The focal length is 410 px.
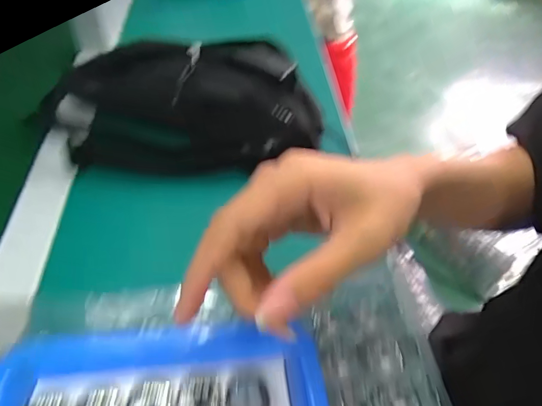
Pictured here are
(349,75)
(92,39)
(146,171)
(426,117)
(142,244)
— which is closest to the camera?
(146,171)

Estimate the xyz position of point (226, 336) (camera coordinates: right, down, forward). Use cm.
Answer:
(-2.7, 8.1, 24.9)

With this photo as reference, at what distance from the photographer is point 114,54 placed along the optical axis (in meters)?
0.444

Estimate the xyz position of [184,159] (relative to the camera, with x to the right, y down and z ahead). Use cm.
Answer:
(-8.8, -4.4, 41.5)

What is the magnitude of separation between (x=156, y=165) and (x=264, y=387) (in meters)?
0.260

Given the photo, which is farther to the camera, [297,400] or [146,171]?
[146,171]

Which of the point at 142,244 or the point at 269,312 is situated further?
the point at 142,244

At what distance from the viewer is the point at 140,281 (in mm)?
504

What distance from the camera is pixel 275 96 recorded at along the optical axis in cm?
41.8

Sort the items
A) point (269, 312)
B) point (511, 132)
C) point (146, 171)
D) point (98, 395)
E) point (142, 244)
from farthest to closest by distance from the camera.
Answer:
point (142, 244) → point (146, 171) → point (511, 132) → point (98, 395) → point (269, 312)

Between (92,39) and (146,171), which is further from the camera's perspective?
(92,39)

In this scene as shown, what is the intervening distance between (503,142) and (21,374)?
2220mm

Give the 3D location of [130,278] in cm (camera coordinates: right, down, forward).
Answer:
(-17.2, 9.2, 49.9)

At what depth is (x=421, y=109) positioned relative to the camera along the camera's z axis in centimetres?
218.5

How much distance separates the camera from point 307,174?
0.646ft

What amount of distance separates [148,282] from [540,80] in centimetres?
217.5

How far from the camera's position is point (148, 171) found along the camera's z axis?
425 mm

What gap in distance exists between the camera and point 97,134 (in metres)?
0.423

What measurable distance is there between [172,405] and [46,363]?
7.4 cm

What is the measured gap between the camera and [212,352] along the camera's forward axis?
24.7cm

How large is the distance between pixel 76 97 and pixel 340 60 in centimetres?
79.7

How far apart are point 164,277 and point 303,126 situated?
0.250m

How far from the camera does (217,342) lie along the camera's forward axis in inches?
9.75
